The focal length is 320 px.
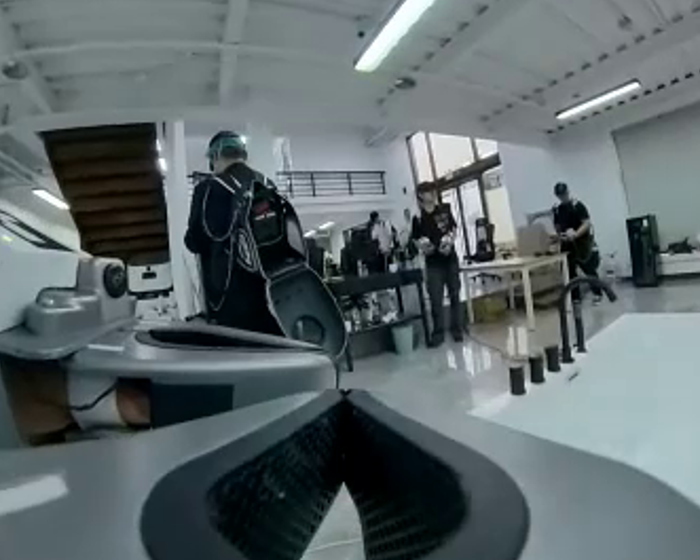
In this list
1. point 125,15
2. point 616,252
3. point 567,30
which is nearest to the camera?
point 125,15

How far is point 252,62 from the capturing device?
91.62 inches

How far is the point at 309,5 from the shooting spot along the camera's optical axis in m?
1.739

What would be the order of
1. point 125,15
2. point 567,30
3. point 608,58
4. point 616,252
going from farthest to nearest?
point 616,252
point 608,58
point 567,30
point 125,15

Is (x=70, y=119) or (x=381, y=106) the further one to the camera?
(x=381, y=106)

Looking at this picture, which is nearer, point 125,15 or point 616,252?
point 125,15

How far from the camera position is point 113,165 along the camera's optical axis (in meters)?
3.006

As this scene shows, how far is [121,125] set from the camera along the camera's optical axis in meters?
2.774

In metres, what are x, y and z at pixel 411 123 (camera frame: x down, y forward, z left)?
(-1.951, 3.640, -0.772)

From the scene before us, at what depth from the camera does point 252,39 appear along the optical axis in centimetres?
201.7

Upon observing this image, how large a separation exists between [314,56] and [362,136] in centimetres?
258.2

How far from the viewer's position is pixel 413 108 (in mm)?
3572

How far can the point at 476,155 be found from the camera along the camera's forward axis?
463.6cm

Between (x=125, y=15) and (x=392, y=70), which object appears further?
(x=392, y=70)

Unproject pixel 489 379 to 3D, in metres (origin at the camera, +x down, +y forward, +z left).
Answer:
(0.748, 2.209, -1.022)

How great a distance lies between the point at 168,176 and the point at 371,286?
241.9cm

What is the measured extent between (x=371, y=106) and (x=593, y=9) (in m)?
2.479

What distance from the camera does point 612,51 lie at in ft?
7.497

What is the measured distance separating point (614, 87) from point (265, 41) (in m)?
3.816

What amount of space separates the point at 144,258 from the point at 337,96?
2.800m

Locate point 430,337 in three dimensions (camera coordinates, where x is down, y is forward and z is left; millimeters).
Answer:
(610, 3293, -843)

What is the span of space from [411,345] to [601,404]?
2546 mm

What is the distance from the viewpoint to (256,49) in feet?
6.304
